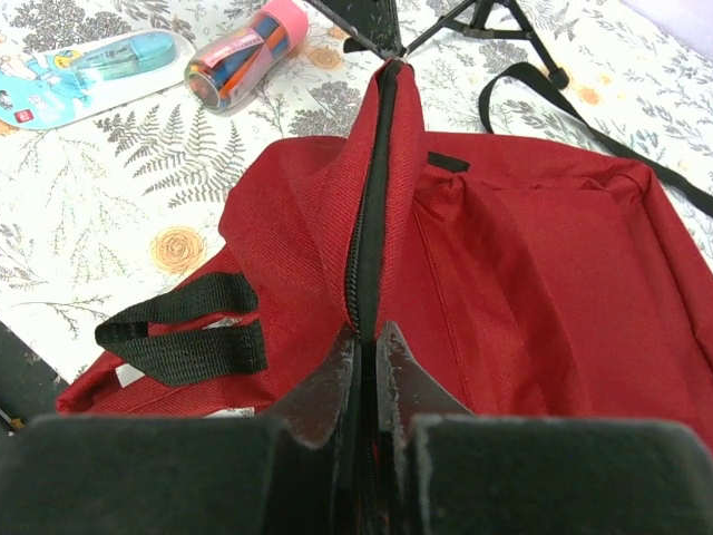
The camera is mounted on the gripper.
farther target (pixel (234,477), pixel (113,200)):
Pixel (113,200).
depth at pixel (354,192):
14.3cm.
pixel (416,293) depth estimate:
32.4cm.
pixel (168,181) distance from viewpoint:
39.1cm.
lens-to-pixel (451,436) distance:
3.3cm.
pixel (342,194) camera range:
14.5cm.
